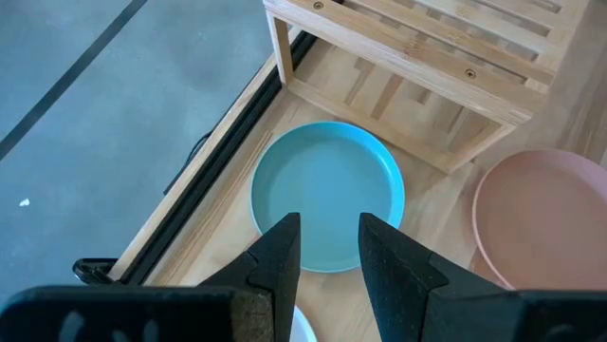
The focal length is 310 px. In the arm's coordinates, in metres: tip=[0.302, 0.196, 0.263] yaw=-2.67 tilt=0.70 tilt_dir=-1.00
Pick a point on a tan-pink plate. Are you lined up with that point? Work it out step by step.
Tan-pink plate: at (541, 196)
Where the gripper would land if lowered straight down: (333, 266)
Gap right in the image ≈ 0.259 m
Gap up in the image ≈ 0.082 m
Image right, in the arm's axes = (cos(yaw), sin(yaw)) = (cos(-2.67), sin(-2.67)) = (-0.891, -0.454)
Image up, in the arm's axes = (-sin(yaw), cos(yaw)) = (0.454, -0.891)
Move = gap right × image right + gap up × image up = 0.259 × (-0.891, -0.454) + 0.082 × (0.454, -0.891) = (-0.194, -0.191) m
New position = tip + move = (0.302, 0.196) + (-0.194, -0.191) = (0.108, 0.005) m
Distance to move = √((-0.194)² + (-0.191)²) = 0.272 m
Lined up (within 0.02 m)? 0.272 ≥ 0.02, so no
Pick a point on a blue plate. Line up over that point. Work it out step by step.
Blue plate: at (327, 177)
Where the gripper would land if lowered straight down: (333, 266)
Gap right in the image ≈ -0.005 m
Gap up in the image ≈ 0.111 m
Image right, in the arm's axes = (cos(yaw), sin(yaw)) = (cos(-2.67), sin(-2.67)) = (-0.891, -0.454)
Image up, in the arm's axes = (-sin(yaw), cos(yaw)) = (0.454, -0.891)
Move = gap right × image right + gap up × image up = -0.005 × (-0.891, -0.454) + 0.111 × (0.454, -0.891) = (0.055, -0.097) m
New position = tip + move = (0.302, 0.196) + (0.055, -0.097) = (0.357, 0.099) m
Distance to move = √(0.055² + (-0.097)²) = 0.112 m
Lined up already (within 0.02 m)? 0.112 ≥ 0.02, so no
